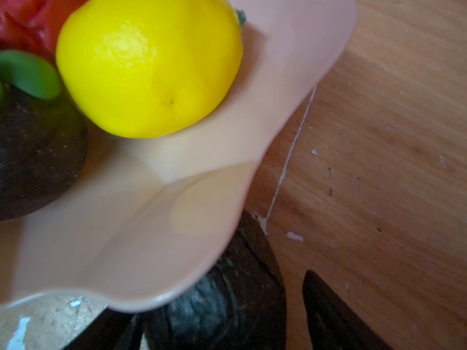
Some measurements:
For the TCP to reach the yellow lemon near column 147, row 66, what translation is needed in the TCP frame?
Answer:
left by 3.0 centimetres; up by 8.8 centimetres; forward by 1.7 centimetres
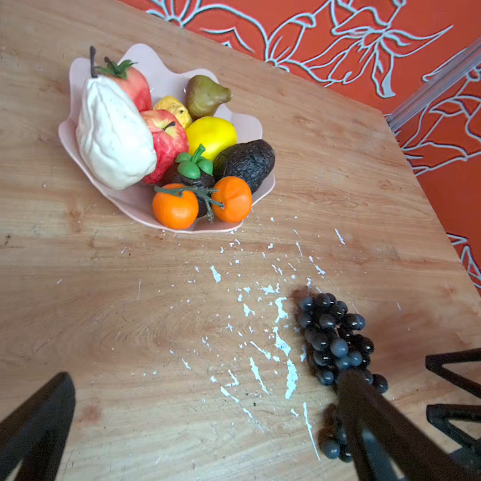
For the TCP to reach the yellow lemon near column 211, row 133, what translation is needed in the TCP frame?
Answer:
right by 1.1 centimetres; up by 4.2 centimetres; forward by 27.4 centimetres
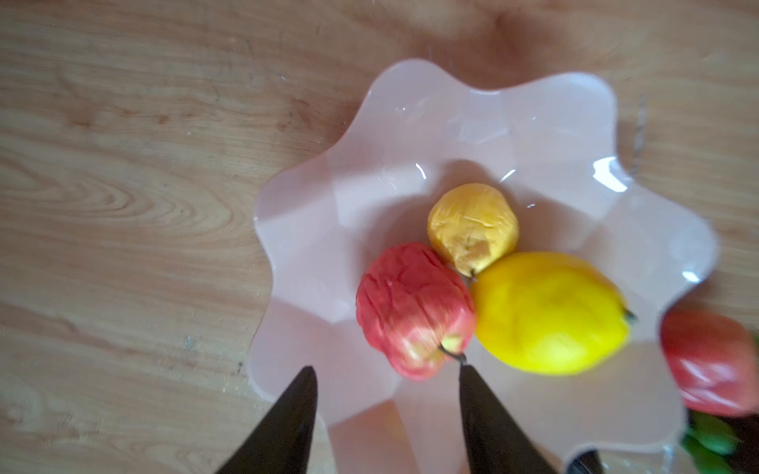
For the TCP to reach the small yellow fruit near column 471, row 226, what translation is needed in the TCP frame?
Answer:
right by 5.2 centimetres; up by 1.9 centimetres; forward by 7.8 centimetres
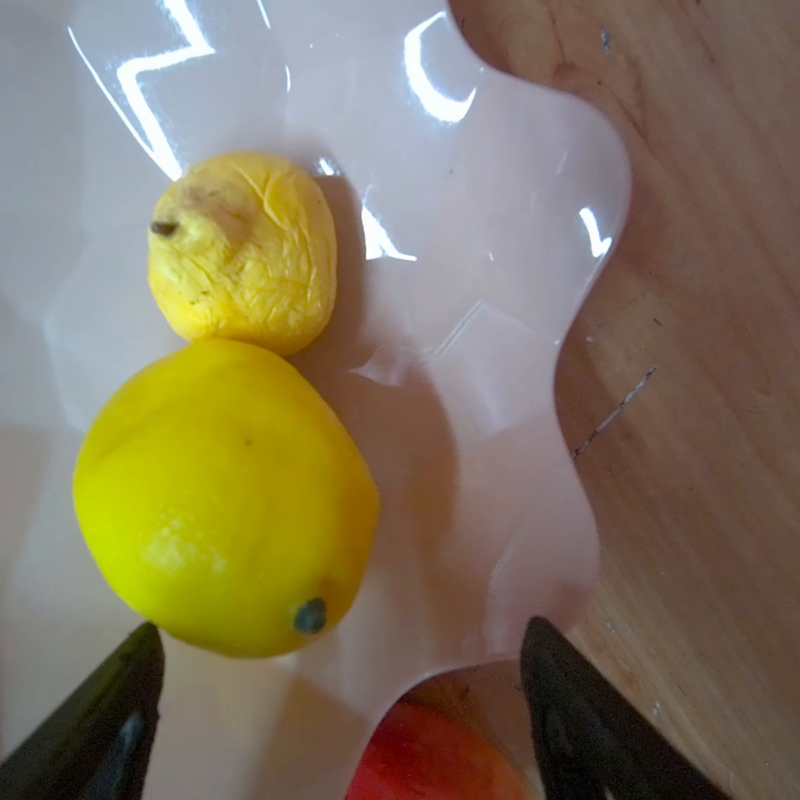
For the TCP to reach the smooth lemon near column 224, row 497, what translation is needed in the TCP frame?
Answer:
left by 2.4 centimetres; up by 3.3 centimetres; forward by 0.5 centimetres
